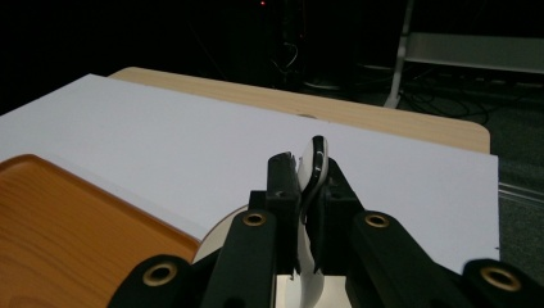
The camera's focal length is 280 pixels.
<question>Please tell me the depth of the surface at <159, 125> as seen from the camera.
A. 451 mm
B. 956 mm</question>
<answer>A</answer>
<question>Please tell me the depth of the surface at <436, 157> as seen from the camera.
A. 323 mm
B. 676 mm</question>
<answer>A</answer>
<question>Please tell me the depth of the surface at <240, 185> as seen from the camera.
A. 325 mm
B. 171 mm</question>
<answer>A</answer>
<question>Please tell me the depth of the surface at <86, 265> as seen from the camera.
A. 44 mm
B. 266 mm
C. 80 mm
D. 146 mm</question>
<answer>B</answer>
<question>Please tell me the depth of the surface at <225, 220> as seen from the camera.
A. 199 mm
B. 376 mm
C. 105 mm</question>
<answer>A</answer>
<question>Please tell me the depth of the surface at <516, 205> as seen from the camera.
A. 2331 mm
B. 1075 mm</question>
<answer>B</answer>
